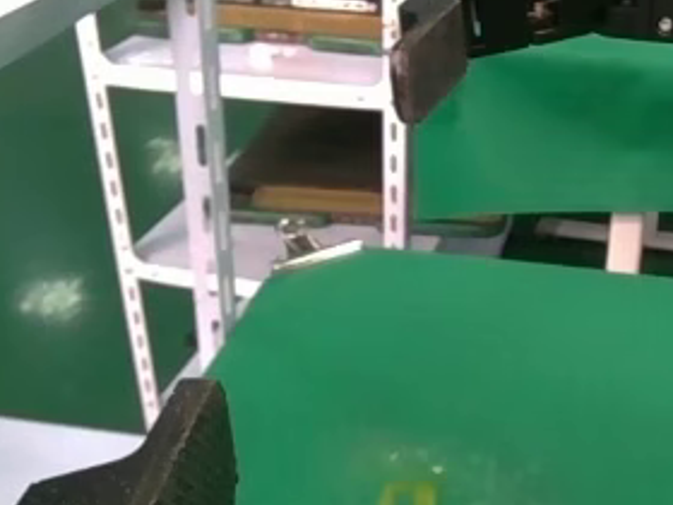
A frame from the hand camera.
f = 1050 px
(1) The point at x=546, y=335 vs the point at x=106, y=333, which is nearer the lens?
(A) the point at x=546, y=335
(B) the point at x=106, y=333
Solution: (A)
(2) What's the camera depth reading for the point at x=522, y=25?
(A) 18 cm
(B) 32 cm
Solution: (B)
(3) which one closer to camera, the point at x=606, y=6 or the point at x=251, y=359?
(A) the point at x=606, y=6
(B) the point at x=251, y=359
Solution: (A)
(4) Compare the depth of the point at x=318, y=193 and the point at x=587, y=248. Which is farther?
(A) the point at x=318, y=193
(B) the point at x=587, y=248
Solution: (B)
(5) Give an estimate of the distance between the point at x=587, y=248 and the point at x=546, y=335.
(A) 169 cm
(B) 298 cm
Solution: (A)
